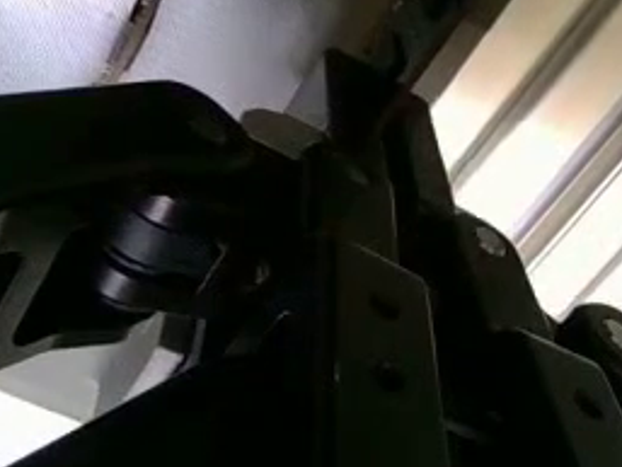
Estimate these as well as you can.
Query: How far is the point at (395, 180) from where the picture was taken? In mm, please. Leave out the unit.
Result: 130
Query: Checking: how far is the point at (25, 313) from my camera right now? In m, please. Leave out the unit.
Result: 0.105
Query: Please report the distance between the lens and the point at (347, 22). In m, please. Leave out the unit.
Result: 0.161
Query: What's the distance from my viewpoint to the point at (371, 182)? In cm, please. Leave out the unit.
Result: 12.1
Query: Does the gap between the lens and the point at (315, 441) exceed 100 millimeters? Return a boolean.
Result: False
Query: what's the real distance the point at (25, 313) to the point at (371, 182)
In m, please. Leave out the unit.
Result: 0.045
